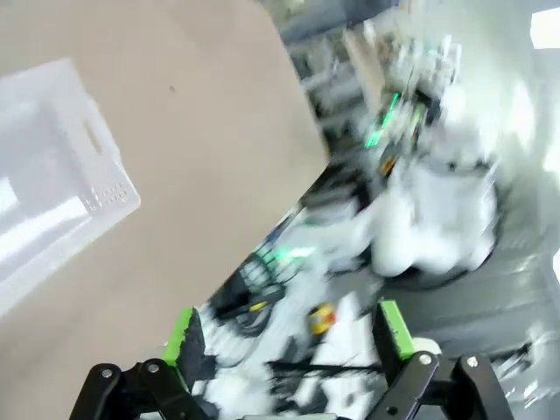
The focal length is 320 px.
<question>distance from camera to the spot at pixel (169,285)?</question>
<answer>46 cm.</answer>
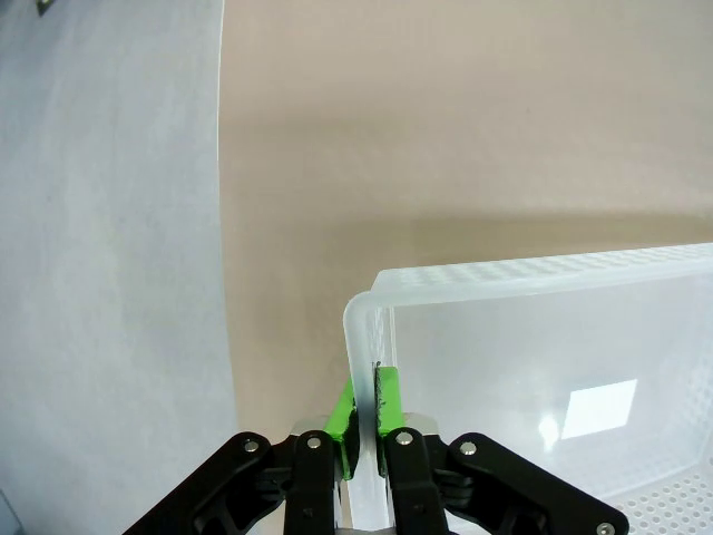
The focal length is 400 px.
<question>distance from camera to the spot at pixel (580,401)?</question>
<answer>22 cm.</answer>
